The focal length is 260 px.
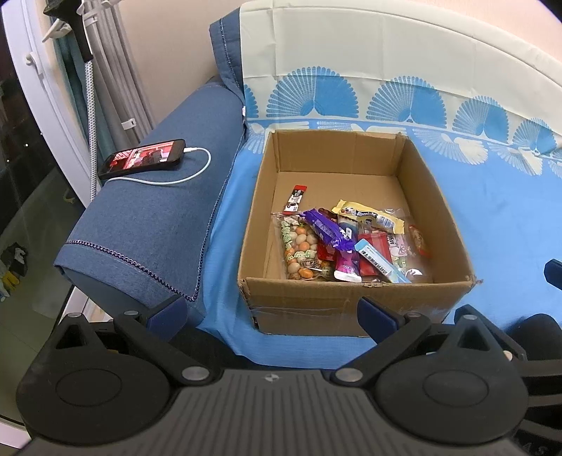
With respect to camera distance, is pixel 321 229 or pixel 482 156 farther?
pixel 482 156

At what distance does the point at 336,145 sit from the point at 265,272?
292 mm

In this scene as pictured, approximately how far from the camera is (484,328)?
7.2cm

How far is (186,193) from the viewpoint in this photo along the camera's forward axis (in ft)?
1.296

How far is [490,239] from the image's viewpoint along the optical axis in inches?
16.17

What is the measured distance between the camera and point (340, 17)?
518mm

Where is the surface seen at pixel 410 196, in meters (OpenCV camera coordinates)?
(0.259, -0.073, 0.448)

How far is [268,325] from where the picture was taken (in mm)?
339

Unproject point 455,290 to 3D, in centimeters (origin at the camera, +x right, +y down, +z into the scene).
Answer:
(20.8, 6.5, 24.3)

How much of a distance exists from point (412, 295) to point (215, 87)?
0.728m

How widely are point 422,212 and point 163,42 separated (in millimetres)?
1027

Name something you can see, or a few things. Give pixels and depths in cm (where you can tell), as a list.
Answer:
- phone [142,158]: 39.5 cm
- open cardboard box [354,301]
- red-and-black stick packet [295,199]: 47.6 cm
- white cable [190,175]
- snacks [347,245]: 34.3 cm
- blue patterned sheet [491,218]: 44.4 cm

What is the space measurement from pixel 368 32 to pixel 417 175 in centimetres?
47.1

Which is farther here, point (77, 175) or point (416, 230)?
point (77, 175)

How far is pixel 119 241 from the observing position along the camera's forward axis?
11.72 inches

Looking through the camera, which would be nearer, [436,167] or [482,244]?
[482,244]

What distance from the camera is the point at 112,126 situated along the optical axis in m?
0.709

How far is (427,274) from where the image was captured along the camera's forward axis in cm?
35.2
